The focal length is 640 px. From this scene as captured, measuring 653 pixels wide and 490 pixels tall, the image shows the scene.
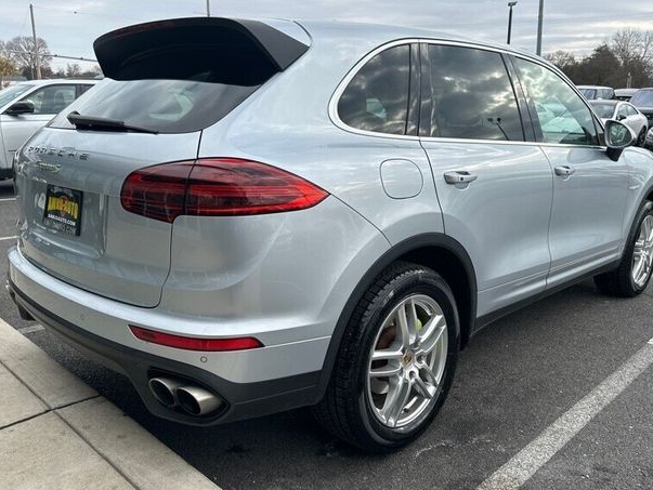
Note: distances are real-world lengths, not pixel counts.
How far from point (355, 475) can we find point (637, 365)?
2.03 metres

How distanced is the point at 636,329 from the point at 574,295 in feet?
2.55

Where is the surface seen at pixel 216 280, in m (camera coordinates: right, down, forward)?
(-0.36, 0.12, 2.09)

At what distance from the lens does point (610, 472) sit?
2616 mm

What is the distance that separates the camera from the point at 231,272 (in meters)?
2.07

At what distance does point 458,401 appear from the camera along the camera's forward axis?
3.22 meters

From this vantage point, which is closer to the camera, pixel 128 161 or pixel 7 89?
pixel 128 161

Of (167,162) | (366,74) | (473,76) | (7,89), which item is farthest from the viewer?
(7,89)

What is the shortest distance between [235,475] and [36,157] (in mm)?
1576

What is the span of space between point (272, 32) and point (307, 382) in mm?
1313

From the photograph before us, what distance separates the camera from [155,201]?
2.15 meters

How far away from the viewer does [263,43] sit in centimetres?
234

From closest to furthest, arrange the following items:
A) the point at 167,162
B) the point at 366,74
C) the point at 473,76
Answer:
the point at 167,162 → the point at 366,74 → the point at 473,76

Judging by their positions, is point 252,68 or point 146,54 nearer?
point 252,68

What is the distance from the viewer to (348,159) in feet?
7.76

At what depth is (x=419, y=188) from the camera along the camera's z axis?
259cm

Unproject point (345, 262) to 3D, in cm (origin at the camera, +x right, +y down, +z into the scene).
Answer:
(7, 6, 228)

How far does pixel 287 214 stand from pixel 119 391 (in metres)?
1.67

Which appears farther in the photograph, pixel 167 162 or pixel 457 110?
pixel 457 110

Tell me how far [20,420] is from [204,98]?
1655 millimetres

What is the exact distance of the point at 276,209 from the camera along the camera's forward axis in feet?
6.93

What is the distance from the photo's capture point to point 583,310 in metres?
4.64

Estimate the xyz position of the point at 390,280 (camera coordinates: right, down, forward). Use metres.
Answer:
(0.25, 0.14, 2.50)
